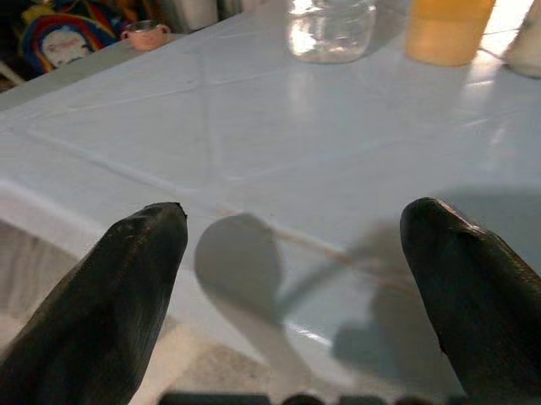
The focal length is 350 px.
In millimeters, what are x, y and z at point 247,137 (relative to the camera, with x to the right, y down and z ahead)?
(-13, -34, 177)

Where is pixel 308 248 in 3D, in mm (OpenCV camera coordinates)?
(12, 16, 122)

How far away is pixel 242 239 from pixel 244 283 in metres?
0.02

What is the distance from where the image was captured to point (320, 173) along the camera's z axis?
0.15 meters

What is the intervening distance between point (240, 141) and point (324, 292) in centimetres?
9.4

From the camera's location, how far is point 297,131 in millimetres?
180

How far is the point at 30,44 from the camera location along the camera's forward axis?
1.15m

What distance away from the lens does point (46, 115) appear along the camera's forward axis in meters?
0.21

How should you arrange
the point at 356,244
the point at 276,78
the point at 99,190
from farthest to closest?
the point at 276,78, the point at 99,190, the point at 356,244

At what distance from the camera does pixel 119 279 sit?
0.06 meters

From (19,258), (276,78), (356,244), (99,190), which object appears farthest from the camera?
(19,258)

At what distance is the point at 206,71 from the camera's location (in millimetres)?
252

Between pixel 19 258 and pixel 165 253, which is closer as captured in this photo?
pixel 165 253

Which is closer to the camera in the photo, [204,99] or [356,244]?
[356,244]

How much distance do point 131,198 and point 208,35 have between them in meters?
0.24

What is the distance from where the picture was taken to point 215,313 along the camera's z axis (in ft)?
0.38

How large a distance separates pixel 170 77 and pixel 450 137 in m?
0.19

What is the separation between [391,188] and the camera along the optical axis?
0.14 m

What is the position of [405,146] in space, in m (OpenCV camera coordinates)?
(0.064, -0.027, 0.166)

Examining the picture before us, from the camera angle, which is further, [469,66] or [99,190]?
[469,66]

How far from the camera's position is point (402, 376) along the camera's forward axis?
83 mm

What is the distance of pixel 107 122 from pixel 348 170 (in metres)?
0.14

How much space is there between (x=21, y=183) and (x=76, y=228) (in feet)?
0.14
